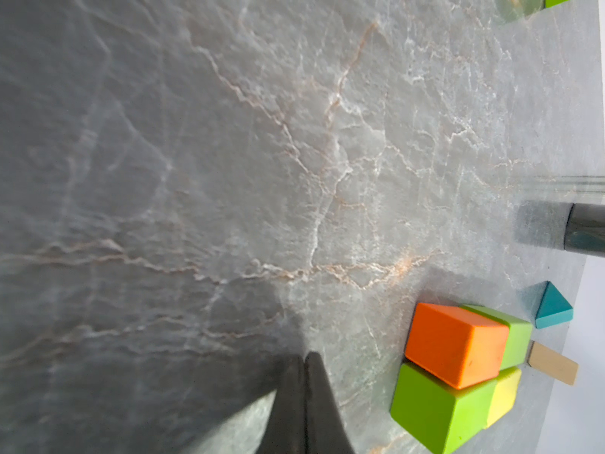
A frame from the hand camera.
Camera distance of the tan triangle near (553, 363)? (Unit: mm)
Answer: Roughly 345 mm
If I'm looking through this camera, how far away is the teal triangle near (553, 308)? (Unit: mm)
Answer: Roughly 333 mm
Checking: how far is point (216, 50) from the tan triangle near (553, 363)? (Unit: mm)
Answer: Roughly 496 mm
